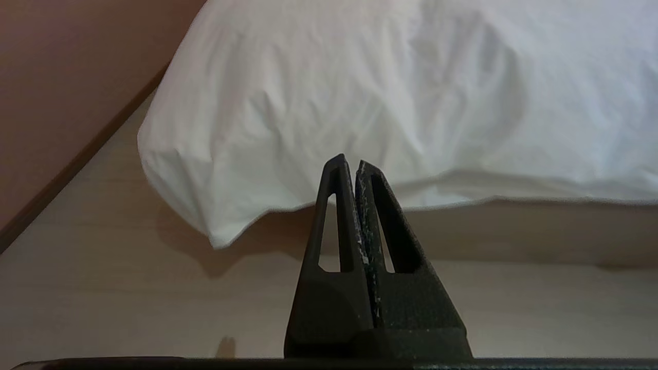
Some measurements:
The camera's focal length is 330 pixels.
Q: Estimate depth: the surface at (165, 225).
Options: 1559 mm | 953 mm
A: 953 mm
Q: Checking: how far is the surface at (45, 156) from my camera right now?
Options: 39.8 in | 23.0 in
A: 39.8 in
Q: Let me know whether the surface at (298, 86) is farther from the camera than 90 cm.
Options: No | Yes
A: No
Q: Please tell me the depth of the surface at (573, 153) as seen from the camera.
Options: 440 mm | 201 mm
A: 440 mm
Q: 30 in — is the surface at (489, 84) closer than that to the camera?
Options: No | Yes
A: Yes
